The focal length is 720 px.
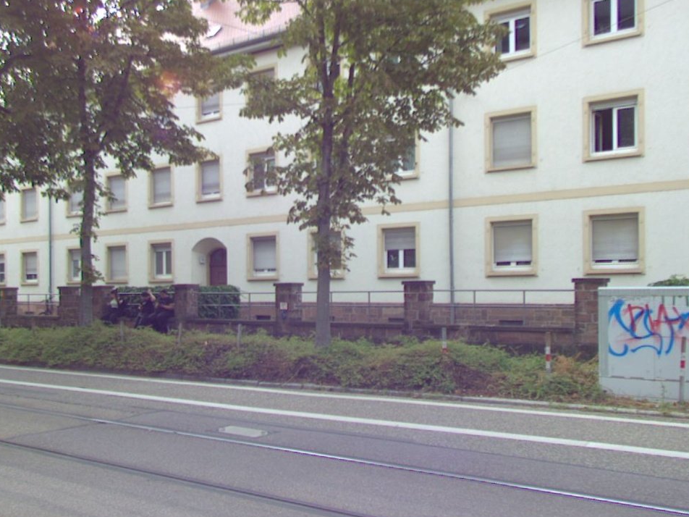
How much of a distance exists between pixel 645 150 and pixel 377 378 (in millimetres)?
11792

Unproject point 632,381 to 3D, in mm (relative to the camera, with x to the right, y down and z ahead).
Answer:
(3882, 1644, 10216)

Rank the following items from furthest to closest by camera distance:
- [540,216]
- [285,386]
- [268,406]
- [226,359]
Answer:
[540,216] > [226,359] > [285,386] > [268,406]

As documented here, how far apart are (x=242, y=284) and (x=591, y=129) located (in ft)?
42.0

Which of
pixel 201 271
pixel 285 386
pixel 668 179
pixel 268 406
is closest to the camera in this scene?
pixel 268 406

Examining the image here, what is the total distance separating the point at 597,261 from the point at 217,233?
13552 mm

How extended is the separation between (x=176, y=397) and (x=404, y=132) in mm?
5889

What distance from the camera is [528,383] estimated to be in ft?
34.8

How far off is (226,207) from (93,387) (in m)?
15.9

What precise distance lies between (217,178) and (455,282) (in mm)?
10512

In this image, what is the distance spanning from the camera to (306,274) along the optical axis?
81.9 feet

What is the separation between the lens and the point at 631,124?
2428cm

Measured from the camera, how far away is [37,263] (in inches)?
1304

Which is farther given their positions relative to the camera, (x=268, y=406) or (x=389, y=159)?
(x=389, y=159)

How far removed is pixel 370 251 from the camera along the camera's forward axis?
23.6 meters

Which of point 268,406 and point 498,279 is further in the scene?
point 498,279

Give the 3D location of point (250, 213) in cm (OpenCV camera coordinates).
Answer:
(-347, -159, 2635)

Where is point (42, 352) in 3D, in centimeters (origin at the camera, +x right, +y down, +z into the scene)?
(-676, 204, 1550)

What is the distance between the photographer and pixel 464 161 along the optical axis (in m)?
22.1

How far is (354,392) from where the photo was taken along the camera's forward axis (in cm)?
1120

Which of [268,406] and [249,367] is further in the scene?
[249,367]

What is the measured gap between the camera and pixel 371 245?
77.7ft

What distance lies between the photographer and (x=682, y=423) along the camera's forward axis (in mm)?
8659
